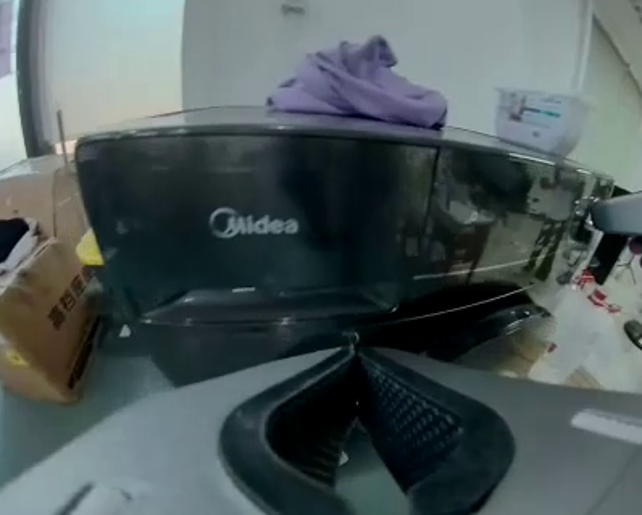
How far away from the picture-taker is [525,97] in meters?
0.238

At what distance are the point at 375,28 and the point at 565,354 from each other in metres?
1.542

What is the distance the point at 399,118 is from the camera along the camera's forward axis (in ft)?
0.752

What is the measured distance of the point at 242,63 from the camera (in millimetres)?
672

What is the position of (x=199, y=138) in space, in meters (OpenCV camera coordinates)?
(-0.066, -0.061, 0.115)

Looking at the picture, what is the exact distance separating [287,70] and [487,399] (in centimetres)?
97.5

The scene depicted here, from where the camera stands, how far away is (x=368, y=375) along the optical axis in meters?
0.099

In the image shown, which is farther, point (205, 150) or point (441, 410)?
point (205, 150)

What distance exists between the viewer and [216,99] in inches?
28.51

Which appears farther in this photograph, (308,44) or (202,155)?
(308,44)

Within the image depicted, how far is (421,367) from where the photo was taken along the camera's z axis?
0.087 metres

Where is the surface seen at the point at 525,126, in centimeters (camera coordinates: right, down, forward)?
(29.8, -18.9, 25.3)

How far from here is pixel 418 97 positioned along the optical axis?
0.730 feet

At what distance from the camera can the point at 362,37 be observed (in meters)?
0.680

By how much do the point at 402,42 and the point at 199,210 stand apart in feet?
3.475

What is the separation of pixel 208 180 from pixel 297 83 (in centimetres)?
21.1

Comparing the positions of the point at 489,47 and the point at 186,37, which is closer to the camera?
the point at 186,37

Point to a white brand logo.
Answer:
[254,223]
